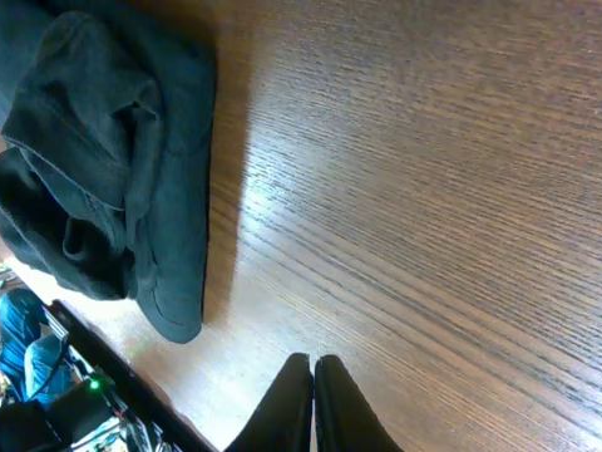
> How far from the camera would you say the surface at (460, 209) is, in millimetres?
about 143 millimetres
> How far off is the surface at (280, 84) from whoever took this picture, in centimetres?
about 17.4 centimetres
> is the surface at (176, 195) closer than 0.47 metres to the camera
yes
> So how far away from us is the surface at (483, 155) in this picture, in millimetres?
about 130 millimetres
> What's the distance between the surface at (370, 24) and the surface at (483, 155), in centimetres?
about 5.8 centimetres
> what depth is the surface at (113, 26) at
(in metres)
about 0.191 metres
